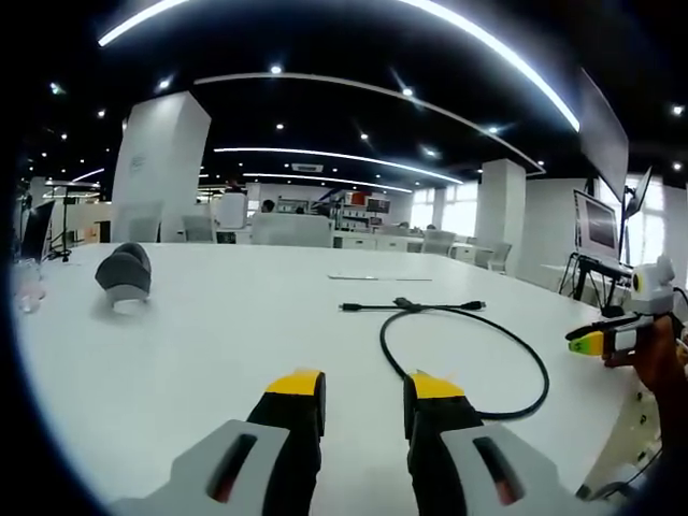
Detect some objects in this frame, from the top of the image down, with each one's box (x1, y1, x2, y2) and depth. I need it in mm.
- white office chair: [216, 192, 248, 229], 2174 mm
- white office chair: [252, 213, 332, 247], 1144 mm
- white office chair: [182, 215, 217, 243], 2038 mm
- white office chair: [421, 230, 456, 257], 2758 mm
- white office chair: [488, 243, 512, 275], 3203 mm

